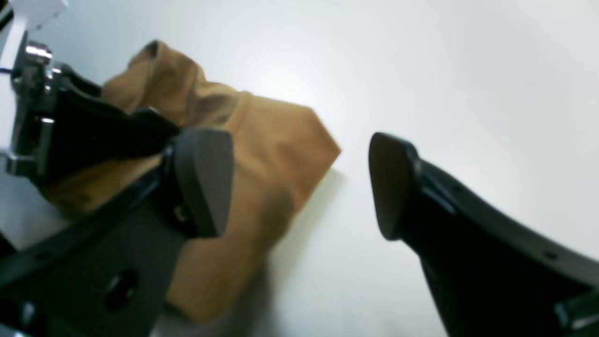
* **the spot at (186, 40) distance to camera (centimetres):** 26.9
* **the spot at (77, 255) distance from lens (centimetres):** 4.9
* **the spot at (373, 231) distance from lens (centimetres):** 19.5
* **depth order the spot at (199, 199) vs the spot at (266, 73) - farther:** spot at (266, 73)
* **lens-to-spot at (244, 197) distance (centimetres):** 18.4
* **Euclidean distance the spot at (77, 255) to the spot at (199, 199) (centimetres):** 3.2
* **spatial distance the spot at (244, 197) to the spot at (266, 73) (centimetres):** 13.2
